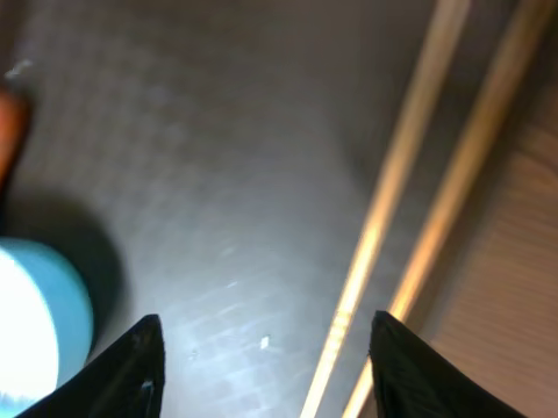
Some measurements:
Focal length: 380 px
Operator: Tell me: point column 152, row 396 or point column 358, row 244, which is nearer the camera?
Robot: Point column 152, row 396.
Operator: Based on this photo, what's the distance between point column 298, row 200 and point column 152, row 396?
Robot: 13.7 cm.
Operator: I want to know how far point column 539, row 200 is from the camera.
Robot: 19.4 cm.
